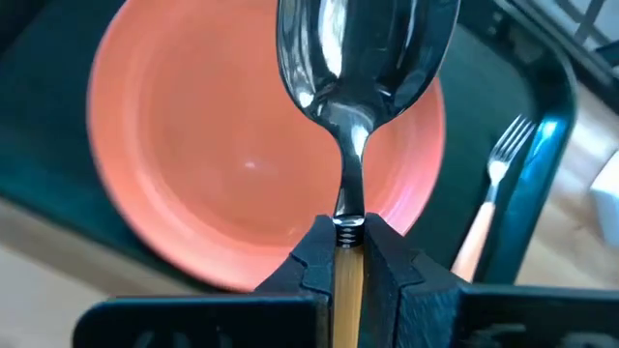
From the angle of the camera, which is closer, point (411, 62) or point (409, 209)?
point (411, 62)

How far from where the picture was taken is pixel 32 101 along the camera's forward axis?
210 millimetres

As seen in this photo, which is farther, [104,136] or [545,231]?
[545,231]

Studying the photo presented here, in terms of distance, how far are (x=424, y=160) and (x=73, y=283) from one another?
26.8cm

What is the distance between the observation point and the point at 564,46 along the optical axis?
1.080 feet

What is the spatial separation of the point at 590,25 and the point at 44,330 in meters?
0.59

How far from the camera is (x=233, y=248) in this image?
0.23 metres

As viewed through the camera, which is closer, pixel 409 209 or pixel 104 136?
pixel 104 136

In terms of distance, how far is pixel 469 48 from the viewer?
30.9 cm

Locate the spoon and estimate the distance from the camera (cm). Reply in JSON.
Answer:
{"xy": [350, 67], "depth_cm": 10.1}

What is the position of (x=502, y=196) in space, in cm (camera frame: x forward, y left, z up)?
(30.7, -18.5, -2.1)

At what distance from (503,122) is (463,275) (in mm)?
159

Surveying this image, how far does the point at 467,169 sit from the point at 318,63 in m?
0.25

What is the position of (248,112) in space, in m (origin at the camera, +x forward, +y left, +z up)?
(0.245, 0.052, 0.049)

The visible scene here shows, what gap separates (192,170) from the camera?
0.23 meters

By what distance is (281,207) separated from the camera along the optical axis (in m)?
0.25

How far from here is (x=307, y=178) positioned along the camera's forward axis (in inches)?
9.97

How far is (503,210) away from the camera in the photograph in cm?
30.5
